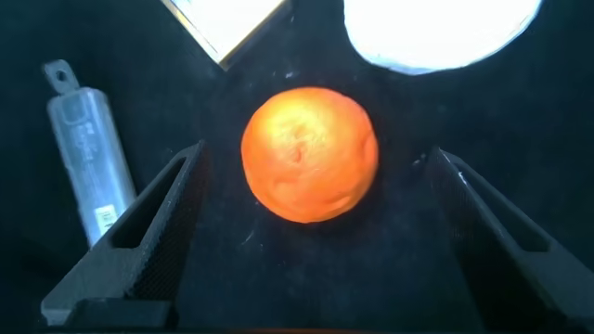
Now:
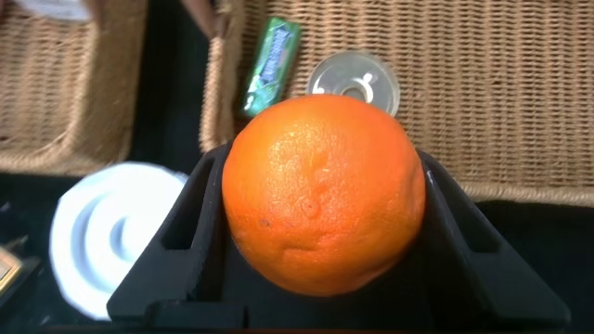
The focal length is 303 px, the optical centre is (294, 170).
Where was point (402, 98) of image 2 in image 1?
out of view
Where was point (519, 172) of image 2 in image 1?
out of view
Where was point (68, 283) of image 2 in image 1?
[357, 13]
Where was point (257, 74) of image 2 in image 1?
out of view
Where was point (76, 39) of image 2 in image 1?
out of view
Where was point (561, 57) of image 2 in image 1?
out of view
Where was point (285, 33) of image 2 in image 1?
out of view
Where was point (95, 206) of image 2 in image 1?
out of view
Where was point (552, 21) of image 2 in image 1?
out of view
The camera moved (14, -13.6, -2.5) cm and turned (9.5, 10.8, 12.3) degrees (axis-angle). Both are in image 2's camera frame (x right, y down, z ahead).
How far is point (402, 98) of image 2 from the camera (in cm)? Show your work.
Same point in image 1: out of view, so can't triangulate
Depth: about 25.7 cm
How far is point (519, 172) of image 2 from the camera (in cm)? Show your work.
Same point in image 1: out of view, so can't triangulate
Depth: about 25.9 cm
